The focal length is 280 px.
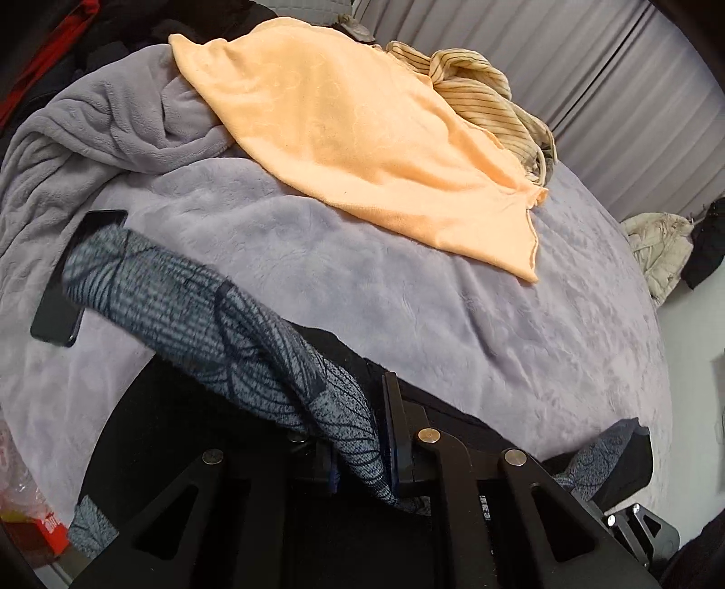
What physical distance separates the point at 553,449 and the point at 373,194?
0.366m

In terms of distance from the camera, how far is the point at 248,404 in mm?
72

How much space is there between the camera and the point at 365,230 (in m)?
0.291

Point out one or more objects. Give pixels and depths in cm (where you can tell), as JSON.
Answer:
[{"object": "grey plush blanket", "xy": [453, 308], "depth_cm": 28.2}, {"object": "dark phone", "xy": [57, 314]}, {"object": "pants", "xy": [218, 317], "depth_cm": 6.5}, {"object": "orange towel", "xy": [363, 150], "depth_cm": 31.0}, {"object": "striped beige garment", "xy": [476, 91], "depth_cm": 49.2}]

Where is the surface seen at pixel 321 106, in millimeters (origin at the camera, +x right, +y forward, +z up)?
(-53, 282, 254)

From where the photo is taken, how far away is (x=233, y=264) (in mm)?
220

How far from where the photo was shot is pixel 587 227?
63.9 cm

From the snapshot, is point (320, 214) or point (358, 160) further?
point (358, 160)

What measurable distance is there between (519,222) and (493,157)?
6.43 inches

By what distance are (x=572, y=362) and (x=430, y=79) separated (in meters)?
0.673

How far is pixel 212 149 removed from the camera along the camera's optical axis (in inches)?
9.78

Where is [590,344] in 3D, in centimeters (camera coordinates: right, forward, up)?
(37.1, 34.3, -6.0)

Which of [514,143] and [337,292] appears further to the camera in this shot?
[514,143]

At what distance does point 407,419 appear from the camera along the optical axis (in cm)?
8.4

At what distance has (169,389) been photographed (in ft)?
0.458

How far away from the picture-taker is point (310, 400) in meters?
0.074

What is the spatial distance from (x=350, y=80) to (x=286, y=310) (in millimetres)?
317
